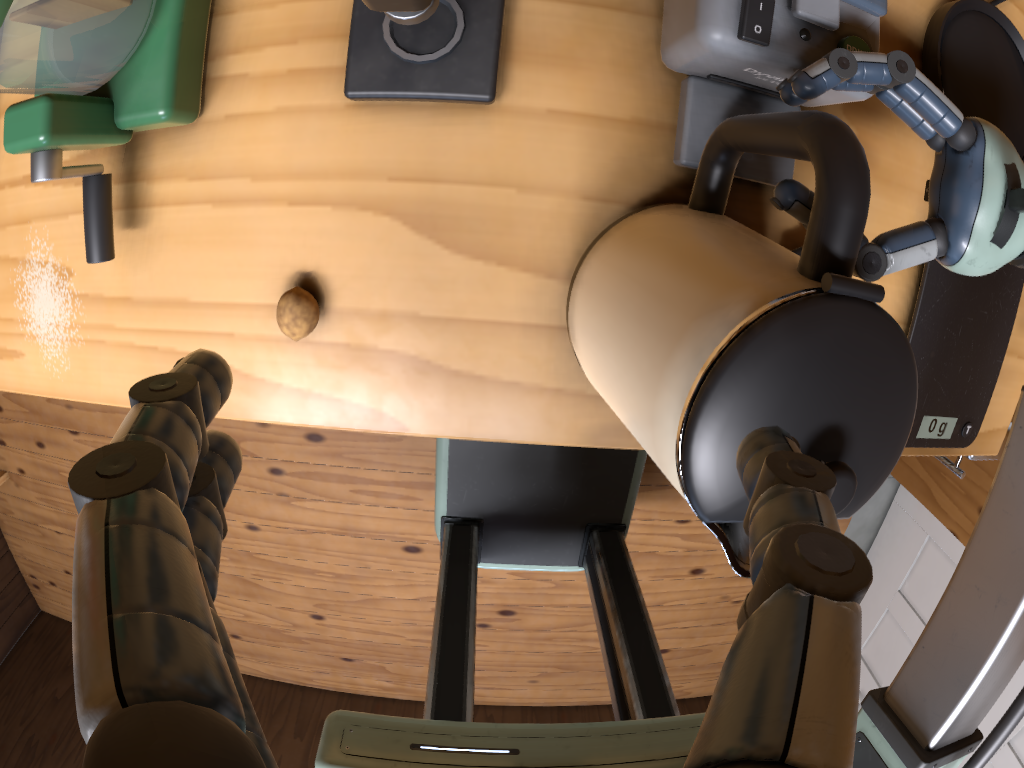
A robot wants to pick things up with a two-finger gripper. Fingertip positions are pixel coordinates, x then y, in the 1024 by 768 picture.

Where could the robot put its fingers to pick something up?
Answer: [[274, 311], [334, 306]]

